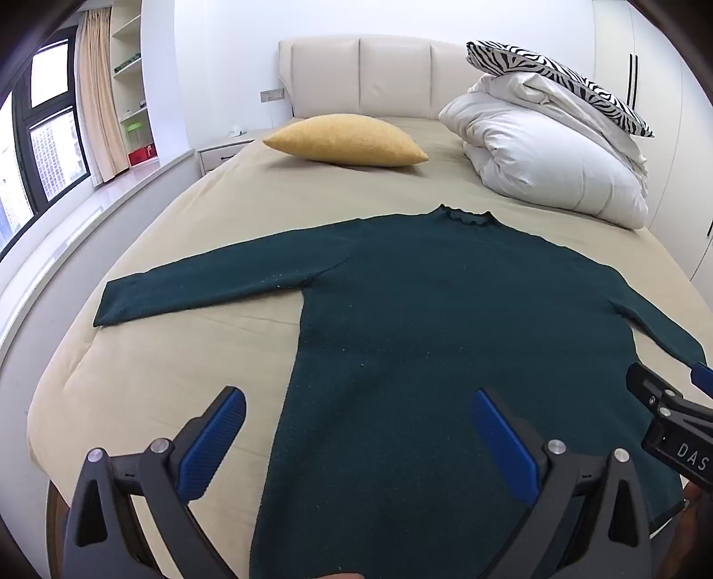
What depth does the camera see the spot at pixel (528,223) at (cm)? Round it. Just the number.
48
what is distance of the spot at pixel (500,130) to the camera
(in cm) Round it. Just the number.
50
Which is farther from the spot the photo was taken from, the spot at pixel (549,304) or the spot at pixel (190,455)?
spot at pixel (549,304)
